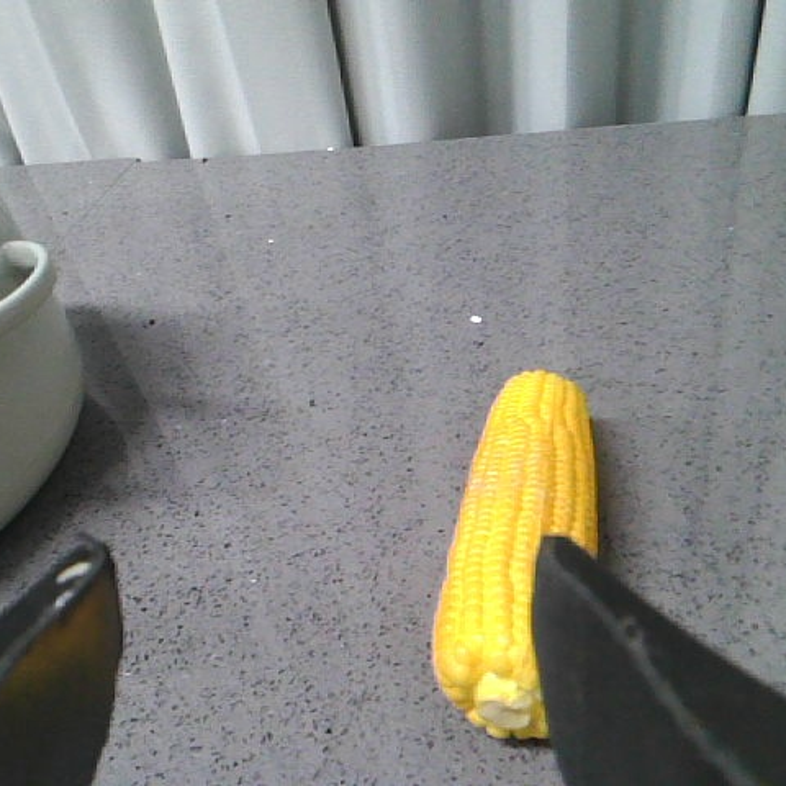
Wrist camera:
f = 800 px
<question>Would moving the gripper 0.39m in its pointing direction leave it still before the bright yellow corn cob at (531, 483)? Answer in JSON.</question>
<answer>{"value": false}</answer>
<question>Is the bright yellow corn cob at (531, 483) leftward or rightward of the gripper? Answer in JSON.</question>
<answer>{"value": "right"}</answer>
